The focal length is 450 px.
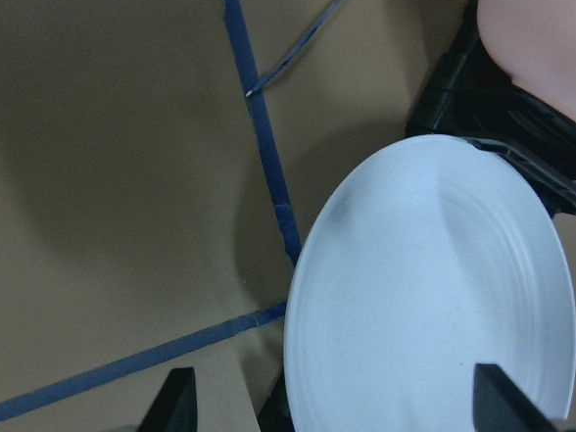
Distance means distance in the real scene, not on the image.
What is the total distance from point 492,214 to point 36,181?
0.234 metres

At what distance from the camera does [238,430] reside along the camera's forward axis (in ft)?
0.857

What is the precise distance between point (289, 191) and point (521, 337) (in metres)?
0.165

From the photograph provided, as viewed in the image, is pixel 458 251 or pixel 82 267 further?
pixel 458 251

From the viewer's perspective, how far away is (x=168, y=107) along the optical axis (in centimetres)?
22.3

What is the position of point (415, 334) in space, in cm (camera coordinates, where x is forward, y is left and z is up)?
(25.3, -7.2, -6.6)

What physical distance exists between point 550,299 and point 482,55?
14.6cm

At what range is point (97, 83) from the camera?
213 millimetres

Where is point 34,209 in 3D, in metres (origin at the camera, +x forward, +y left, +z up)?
(0.214, 0.118, 0.003)

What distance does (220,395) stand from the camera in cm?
25.5

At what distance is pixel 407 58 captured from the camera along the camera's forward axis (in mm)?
254

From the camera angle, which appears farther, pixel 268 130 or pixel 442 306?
pixel 442 306

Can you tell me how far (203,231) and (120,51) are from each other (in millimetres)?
95

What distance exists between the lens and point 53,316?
0.734 ft

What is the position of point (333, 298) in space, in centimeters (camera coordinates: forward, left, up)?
(22.5, -2.3, -4.1)

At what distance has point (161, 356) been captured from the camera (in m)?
0.241

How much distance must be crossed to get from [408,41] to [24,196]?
21.3cm

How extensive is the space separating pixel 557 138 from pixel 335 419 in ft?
0.614

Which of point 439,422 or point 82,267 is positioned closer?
point 82,267

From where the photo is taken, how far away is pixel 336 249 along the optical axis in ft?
0.727

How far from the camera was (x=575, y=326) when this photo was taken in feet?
0.848
